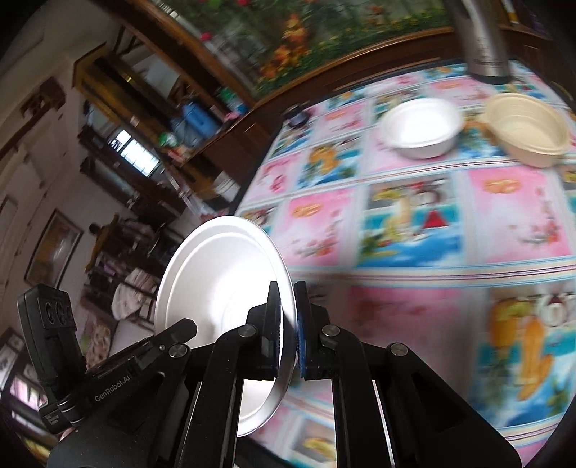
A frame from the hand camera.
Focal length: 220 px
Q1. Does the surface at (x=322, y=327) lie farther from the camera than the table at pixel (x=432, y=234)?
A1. no

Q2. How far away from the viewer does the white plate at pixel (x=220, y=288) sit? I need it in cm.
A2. 18.7

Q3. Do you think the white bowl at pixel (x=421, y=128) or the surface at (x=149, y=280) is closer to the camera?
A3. white bowl at pixel (x=421, y=128)

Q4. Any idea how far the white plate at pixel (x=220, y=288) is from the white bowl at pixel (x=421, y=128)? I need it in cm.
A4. 35.2

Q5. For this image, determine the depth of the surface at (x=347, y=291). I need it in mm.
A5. 229

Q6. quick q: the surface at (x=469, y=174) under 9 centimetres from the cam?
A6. no

